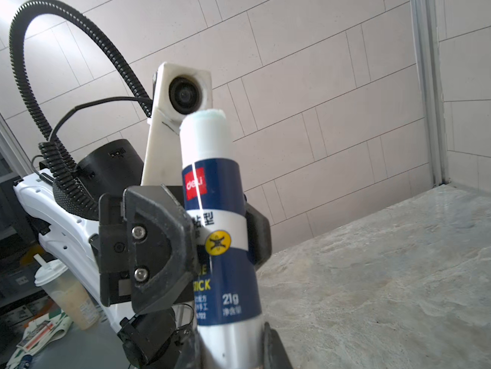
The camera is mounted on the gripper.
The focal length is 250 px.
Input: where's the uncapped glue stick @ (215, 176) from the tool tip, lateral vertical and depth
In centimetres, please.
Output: 0.6 left, 5.2 up and 2.8 forward
